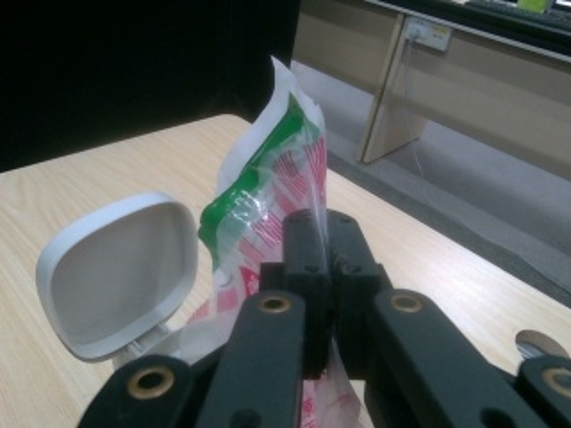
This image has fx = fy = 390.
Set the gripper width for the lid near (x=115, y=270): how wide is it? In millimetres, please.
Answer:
77
